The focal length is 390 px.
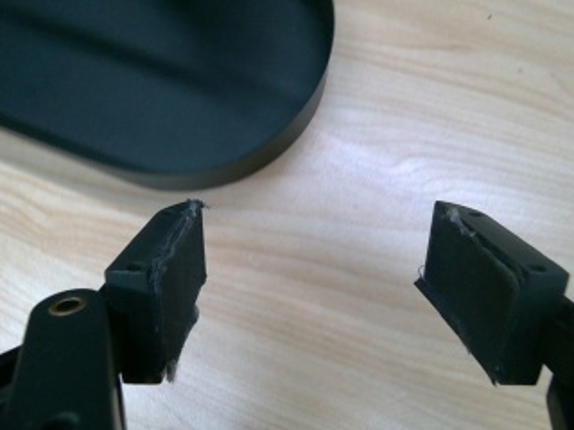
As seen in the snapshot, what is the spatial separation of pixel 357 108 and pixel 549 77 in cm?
10.5

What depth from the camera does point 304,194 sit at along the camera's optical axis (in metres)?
0.195

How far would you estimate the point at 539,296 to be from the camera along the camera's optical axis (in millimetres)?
70

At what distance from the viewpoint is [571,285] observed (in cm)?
18.5

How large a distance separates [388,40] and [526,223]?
0.392 ft

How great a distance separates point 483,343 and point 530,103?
175mm

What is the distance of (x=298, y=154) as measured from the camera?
200 mm

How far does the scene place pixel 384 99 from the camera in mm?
205

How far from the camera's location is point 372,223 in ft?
0.630

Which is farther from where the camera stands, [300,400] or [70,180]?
[70,180]

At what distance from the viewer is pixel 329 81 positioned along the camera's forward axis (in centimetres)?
20.8

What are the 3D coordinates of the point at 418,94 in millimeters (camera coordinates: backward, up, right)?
(-206, 64, 70)

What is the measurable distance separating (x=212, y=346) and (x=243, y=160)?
8.8 cm

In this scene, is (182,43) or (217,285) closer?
(217,285)

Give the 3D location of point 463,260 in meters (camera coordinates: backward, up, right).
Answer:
(-0.086, -0.010, 0.039)

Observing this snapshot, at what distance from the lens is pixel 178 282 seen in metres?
0.080
